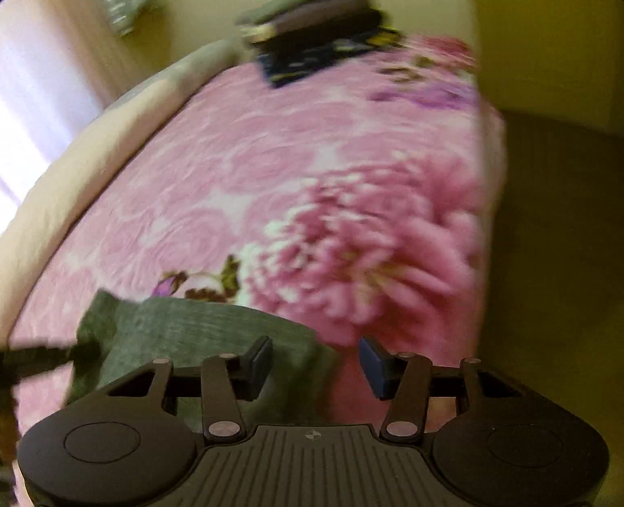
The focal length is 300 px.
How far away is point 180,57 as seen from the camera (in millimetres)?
1834

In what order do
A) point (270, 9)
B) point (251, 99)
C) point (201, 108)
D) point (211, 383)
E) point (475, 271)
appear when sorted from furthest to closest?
point (201, 108) > point (251, 99) > point (270, 9) > point (475, 271) > point (211, 383)

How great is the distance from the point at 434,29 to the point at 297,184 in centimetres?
151.6

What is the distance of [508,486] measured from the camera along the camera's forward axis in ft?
0.10

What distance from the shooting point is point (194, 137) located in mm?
561

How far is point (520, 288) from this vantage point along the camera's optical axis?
2.222 ft

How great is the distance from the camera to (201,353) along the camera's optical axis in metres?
0.16

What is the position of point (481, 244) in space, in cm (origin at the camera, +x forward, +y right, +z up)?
(20.6, 13.0, 0.8)

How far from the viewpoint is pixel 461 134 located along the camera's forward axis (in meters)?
0.28

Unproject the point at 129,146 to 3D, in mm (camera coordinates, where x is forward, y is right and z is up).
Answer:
(651, -475, 284)

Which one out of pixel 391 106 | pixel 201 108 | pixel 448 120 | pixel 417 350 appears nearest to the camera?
pixel 417 350

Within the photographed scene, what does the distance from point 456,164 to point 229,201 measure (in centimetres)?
24.5

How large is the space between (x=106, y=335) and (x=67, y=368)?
0.386 ft

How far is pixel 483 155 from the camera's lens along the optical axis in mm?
260

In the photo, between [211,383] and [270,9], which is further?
[270,9]

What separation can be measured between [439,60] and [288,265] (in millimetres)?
496

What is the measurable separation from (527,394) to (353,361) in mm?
122

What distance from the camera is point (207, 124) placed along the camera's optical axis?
0.58m

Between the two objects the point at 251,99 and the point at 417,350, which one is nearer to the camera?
the point at 417,350

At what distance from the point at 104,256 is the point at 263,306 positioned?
32.8 cm

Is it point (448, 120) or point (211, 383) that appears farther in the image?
point (448, 120)

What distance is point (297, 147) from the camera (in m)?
0.36

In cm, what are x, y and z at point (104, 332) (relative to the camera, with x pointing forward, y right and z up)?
(24.9, -21.4, -7.8)
